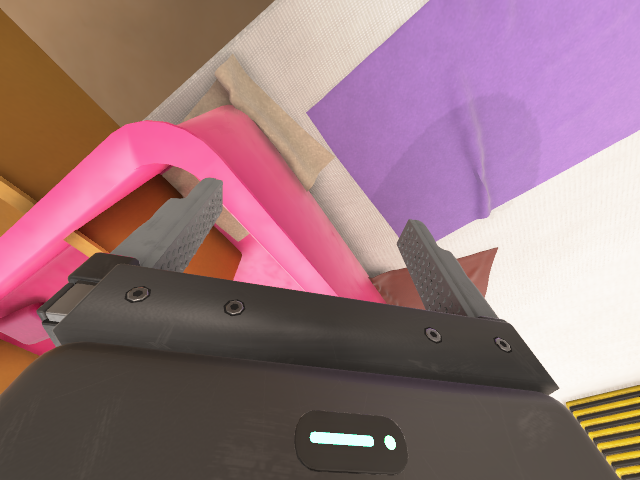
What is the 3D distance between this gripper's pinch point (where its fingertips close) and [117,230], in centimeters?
27.9

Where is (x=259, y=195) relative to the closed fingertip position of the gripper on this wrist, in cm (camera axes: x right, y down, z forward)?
(-5.9, -2.9, 9.8)

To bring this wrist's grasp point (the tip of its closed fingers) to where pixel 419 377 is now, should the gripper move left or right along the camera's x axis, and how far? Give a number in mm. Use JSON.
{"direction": "right", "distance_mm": 24}

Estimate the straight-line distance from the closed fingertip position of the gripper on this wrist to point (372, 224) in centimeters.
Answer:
34.9

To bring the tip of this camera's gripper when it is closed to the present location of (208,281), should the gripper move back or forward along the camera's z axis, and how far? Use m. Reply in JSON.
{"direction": "back", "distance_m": 0.089}

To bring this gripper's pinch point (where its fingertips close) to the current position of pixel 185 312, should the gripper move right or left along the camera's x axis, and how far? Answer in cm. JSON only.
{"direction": "left", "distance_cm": 2.7}

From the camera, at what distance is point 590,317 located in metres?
0.664

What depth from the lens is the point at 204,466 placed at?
0.035 meters

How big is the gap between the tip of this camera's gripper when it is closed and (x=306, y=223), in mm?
189

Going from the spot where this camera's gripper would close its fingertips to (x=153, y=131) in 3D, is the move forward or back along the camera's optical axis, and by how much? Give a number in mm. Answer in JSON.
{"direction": "forward", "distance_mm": 27}

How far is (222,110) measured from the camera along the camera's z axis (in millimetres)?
306

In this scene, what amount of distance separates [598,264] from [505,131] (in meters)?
0.430

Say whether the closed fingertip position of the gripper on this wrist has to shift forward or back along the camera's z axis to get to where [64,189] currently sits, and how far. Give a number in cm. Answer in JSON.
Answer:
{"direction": "forward", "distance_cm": 5.0}

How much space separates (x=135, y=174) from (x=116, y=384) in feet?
0.687

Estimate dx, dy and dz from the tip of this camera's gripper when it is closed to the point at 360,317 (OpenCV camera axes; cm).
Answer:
(1.2, 3.5, -8.8)

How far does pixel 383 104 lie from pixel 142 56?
1.052 m

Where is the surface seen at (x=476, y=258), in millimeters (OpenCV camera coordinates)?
(335, 40, 538)

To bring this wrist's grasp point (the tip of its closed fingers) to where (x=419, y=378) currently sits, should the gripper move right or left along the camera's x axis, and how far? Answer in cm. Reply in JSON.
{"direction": "right", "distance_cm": 2.4}

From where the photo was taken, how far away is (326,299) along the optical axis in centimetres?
6.7

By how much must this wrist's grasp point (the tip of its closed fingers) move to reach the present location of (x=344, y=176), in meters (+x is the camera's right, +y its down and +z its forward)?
(0.044, -0.093, 0.277)
